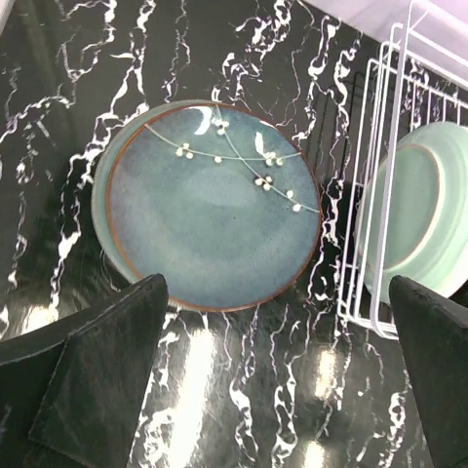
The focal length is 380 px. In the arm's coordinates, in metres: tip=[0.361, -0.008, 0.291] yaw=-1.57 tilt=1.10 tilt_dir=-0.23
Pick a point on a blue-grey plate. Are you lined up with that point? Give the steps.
Blue-grey plate: at (205, 195)
Going straight down, the gripper lands at: (183, 299)
Offset right in the image ≈ 0.019 m
Offset up in the image ≈ 0.106 m
Image right, in the arm's axes = (cos(yaw), sin(yaw)) = (cos(-1.57), sin(-1.57)) = (0.001, -1.000)
Image up, in the arm's axes = (-sin(yaw), cos(yaw)) = (1.000, 0.001)
Move = offset right * image right + offset up * image up = 0.019 * (0.001, -1.000) + 0.106 * (1.000, 0.001) = (0.106, -0.019) m
Goal = tip + move = (0.361, -0.008) + (0.106, -0.019) = (0.467, -0.027) m
Distance to move = sqrt(0.106^2 + (-0.019)^2) = 0.108 m
Lined up (within 0.02 m)? 0.108 >= 0.02, so no
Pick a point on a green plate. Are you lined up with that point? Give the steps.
Green plate: at (444, 209)
Going straight down, the gripper lands at: (183, 299)
Offset right in the image ≈ 0.202 m
Offset up in the image ≈ 0.081 m
Image right, in the arm's axes = (cos(yaw), sin(yaw)) = (cos(-1.57), sin(-1.57)) = (0.001, -1.000)
Image up, in the arm's axes = (-sin(yaw), cos(yaw)) = (1.000, 0.001)
Move = offset right * image right + offset up * image up = 0.202 * (0.001, -1.000) + 0.081 * (1.000, 0.001) = (0.081, -0.202) m
Goal = tip + move = (0.361, -0.008) + (0.081, -0.202) = (0.442, -0.210) m
Distance to move = sqrt(0.081^2 + (-0.202)^2) = 0.218 m
Lined up (within 0.02 m)? 0.218 >= 0.02, so no
